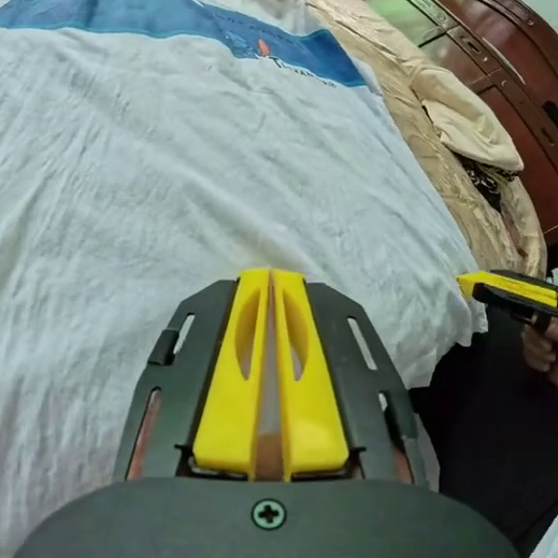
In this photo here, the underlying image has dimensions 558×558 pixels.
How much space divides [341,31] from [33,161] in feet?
3.624

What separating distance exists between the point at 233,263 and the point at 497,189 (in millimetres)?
1081

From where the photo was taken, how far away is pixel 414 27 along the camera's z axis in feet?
4.281

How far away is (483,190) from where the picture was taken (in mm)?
842

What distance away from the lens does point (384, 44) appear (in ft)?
3.750

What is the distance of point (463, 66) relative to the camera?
1.155 m

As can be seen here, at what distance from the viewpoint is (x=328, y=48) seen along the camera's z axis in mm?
518

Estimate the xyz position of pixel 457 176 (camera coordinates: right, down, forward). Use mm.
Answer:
(504, -286, 745)

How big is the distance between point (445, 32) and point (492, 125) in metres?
0.893

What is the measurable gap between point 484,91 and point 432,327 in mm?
1490

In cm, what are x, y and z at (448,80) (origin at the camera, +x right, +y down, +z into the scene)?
(63.7, -73.5, 88.4)

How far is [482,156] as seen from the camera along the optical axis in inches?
31.75

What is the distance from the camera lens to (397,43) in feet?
3.980

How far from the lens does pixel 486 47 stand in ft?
3.527

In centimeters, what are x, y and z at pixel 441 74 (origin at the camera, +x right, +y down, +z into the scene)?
(61.2, -75.8, 88.9)

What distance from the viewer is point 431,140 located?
30.34 inches
